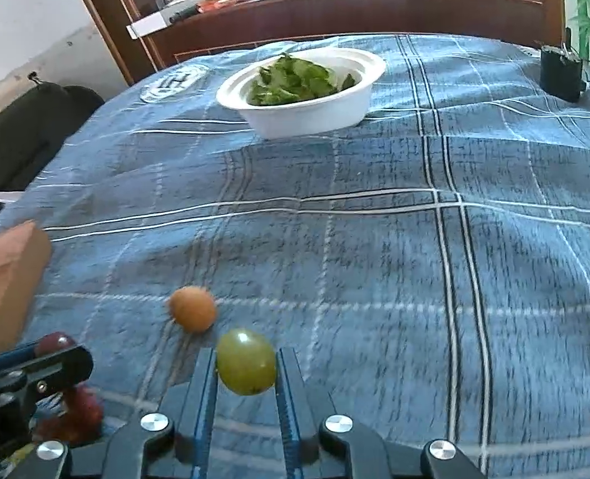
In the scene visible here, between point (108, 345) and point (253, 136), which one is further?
point (253, 136)

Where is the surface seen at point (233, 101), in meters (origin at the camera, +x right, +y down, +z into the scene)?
(-0.048, -0.117, 0.270)

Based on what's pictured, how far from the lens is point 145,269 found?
216 millimetres

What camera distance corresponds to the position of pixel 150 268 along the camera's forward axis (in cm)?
21.6

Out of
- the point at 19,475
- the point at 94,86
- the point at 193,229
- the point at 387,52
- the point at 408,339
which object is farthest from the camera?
the point at 94,86

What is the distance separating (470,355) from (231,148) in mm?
256

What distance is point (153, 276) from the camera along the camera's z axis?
211mm

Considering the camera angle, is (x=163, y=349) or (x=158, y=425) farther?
(x=163, y=349)

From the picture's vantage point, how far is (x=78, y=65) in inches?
45.08

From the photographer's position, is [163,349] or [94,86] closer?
[163,349]

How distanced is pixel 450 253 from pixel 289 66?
202mm

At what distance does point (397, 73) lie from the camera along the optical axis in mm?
352

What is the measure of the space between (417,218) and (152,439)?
18.0 centimetres

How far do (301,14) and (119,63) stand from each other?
0.896m

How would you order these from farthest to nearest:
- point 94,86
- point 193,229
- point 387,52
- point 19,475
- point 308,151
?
1. point 94,86
2. point 387,52
3. point 308,151
4. point 193,229
5. point 19,475

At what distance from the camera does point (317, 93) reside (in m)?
0.241

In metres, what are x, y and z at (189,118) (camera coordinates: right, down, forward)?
(-0.111, -0.135, 0.347)

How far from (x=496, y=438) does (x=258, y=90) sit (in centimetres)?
30.6

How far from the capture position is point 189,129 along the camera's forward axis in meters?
0.341

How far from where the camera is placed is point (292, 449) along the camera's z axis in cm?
6.7

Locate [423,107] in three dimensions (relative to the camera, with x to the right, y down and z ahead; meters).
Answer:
(0.123, -0.124, 0.290)

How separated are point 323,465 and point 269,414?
0.256 feet

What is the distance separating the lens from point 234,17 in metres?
0.727
